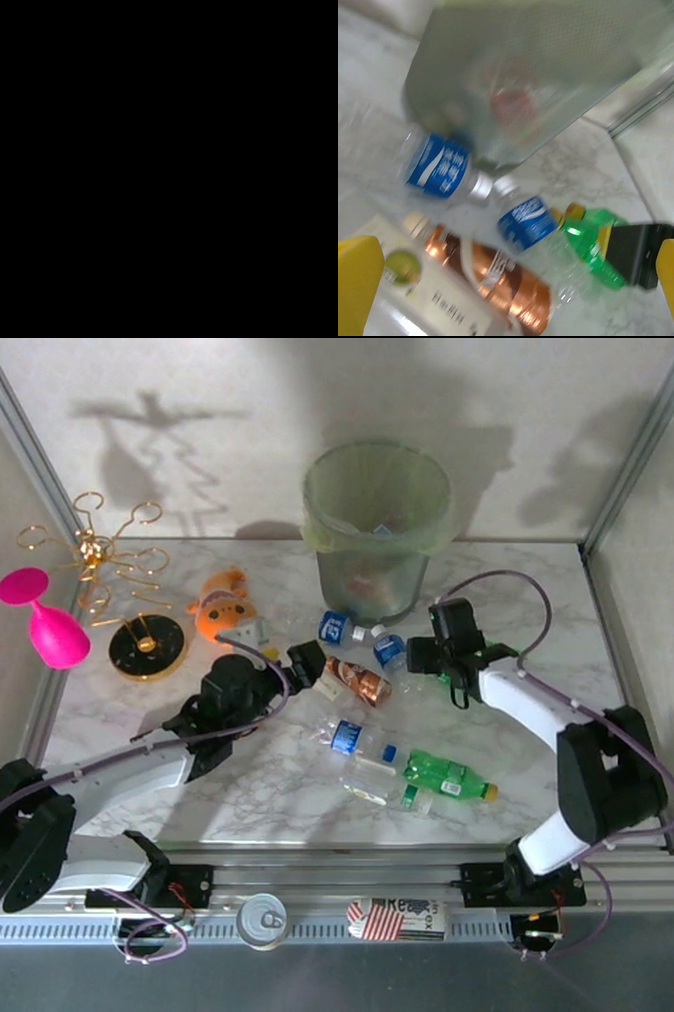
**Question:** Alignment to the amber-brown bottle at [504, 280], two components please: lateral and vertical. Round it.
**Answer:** 1 centimetre left / 14 centimetres down.

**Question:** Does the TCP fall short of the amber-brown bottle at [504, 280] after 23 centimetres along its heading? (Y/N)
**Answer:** N.

